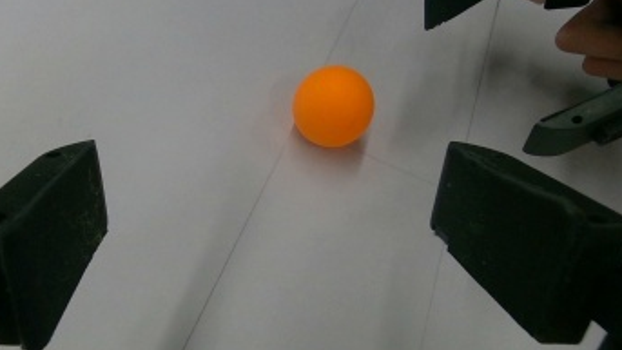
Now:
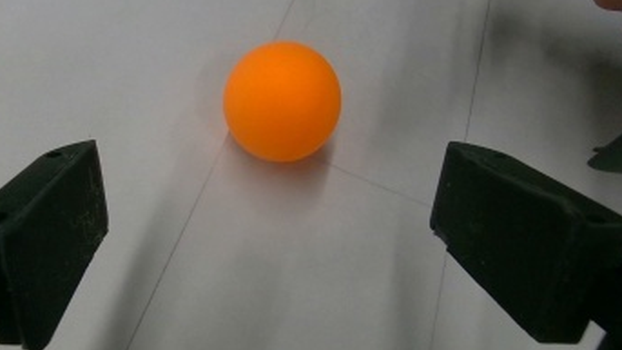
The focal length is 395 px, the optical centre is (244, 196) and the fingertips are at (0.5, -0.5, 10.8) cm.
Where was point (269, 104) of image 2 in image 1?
[327, 104]
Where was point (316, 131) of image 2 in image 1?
[355, 127]
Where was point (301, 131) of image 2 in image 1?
[347, 123]
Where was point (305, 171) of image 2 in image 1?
[347, 156]
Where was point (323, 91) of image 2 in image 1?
[362, 100]
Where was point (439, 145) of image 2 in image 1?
[443, 144]
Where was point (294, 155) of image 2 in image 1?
[340, 142]
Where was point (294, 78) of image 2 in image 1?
[342, 91]
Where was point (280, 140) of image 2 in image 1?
[332, 129]
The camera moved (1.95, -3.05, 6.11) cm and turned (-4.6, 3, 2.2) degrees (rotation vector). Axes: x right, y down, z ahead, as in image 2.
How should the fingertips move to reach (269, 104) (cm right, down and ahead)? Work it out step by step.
In image 1: (327, 104)
Lens distortion: small
Without the rotation = (327, 104) rotated by (4.6, -3, -2.2) degrees = (303, 68)
Parallax in y = 68 - 104 = -36 px
Pixels from centre = 68 - 196 = -128 px
Depth = (focal length · move down - pixels from centre · move ahead) / parallax = (395 · (-3.05) - (-128) · 6.11) / (-36) = (-1204.75 - (-782.08)) / (-36) = -422.67 / (-36) = 11.7 cm
Right of the camera = (x - centre x) · depth / focal length = (269 - 244) · 11.7 / 395 = 0.7 cm
Down from the camera = (y - centre y) · depth / focal length = (104 - 196) · 11.7 / 395 = -2.7 cm
Offset = (right, down, depth) - fingertips = (0.7, -2.7, 11.7) - (0.5, -0.5, 10.8) = (0.2, -2.2, 0.9) cm
Is that point where the fingertips would close? no
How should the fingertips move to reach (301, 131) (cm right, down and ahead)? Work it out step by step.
In image 1: (347, 123)
Lens distortion: small
Without the rotation = (347, 123) rotated by (4.6, -3, -2.2) degrees = (323, 87)
Parallax in y = 87 - 131 = -44 px
Pixels from centre = 87 - 196 = -109 px
Depth = (focal length · move down - pixels from centre · move ahead) / parallax = (395 · (-3.05) - (-109) · 6.11) / (-44) = (-1204.75 - (-665.99)) / (-44) = -538.76 / (-44) = 12.2 cm
Right of the camera = (x - centre x) · depth / focal length = (301 - 244) · 12.2 / 395 = 1.8 cm
Down from the camera = (y - centre y) · depth / focal length = (131 - 196) · 12.2 / 395 = -2.0 cm
Offset = (right, down, depth) - fingertips = (1.8, -2.0, 12.2) - (0.5, -0.5, 10.8) = (1.3, -1.5, 1.4) cm
Is that point where the fingertips would close? no
